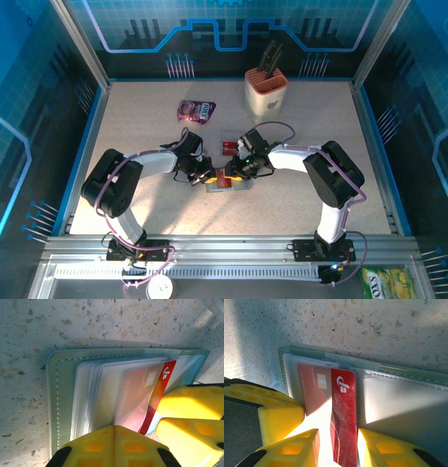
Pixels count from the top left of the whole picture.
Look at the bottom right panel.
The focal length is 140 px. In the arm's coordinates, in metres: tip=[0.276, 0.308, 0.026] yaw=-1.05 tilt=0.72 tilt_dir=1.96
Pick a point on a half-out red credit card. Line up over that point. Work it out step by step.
Half-out red credit card: at (343, 400)
Where the gripper would land: (344, 430)
Error right in the picture ≈ -0.001 m
Error up in the picture ≈ 0.025 m
Picture right, in the arm's axes = (cos(yaw), sin(yaw)) = (cos(-1.05), sin(-1.05)) = (0.498, -0.867)
Picture up, in the arm's axes = (-sin(yaw), cos(yaw)) = (0.867, 0.498)
Move = error right * picture right + error up * picture up = -0.001 * (0.498, -0.867) + 0.025 * (0.867, 0.498) = (0.021, 0.013) m
Goal = tip + move = (0.276, 0.308) + (0.021, 0.013) = (0.297, 0.321) m
Distance to move = sqrt(0.021^2 + 0.013^2) = 0.025 m
Lined up already (within 0.02 m)? 0.025 >= 0.02, so no
